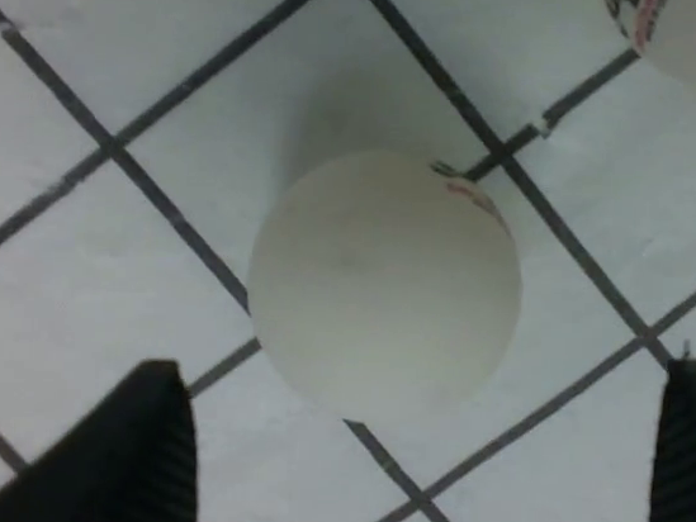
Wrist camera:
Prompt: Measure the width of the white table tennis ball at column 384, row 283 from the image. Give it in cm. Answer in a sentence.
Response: A gripper closing on the white table tennis ball at column 384, row 283 needs an opening of about 3.8 centimeters.

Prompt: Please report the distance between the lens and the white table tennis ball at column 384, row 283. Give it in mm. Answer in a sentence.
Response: Along the camera's viewing axis, the white table tennis ball at column 384, row 283 is 153 millimeters out.

